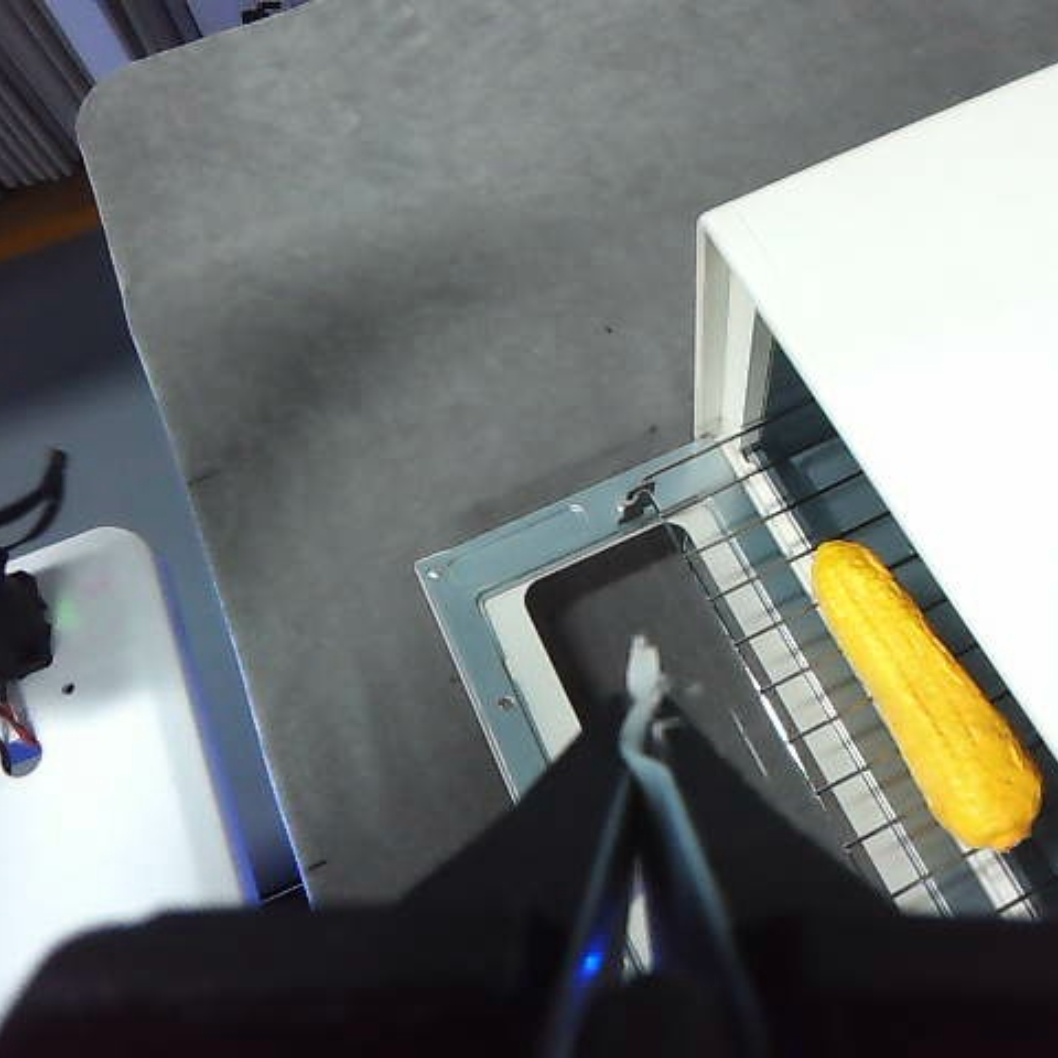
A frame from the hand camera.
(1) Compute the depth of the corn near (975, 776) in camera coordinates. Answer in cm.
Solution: 36.0 centimeters
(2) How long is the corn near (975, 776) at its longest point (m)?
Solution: 0.132 meters
